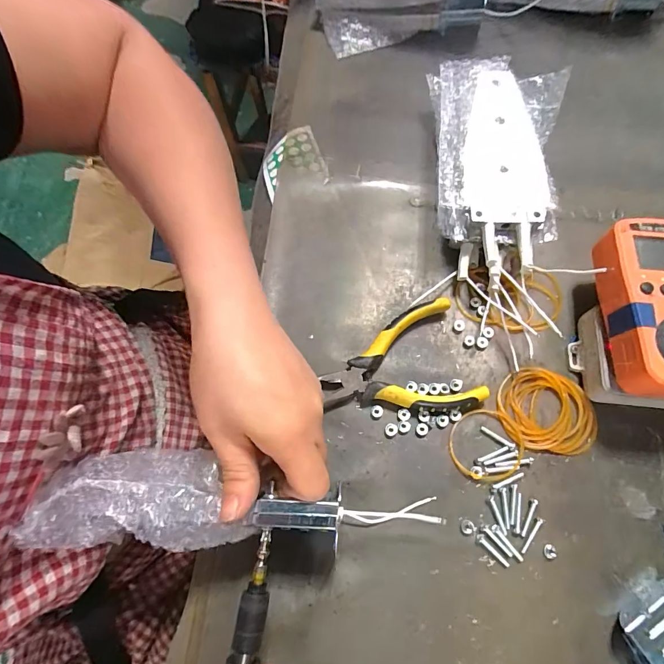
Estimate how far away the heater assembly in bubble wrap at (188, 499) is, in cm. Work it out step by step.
Opposite edges: (21, 518), (441, 518)
True size ≈ 24.8 cm
Apparent size = 441 - 21 = 420 px
Focal length ≈ 370 px
Depth = focal length · true size / apparent size = 370 · 24.8 / 420 = 21.8 cm
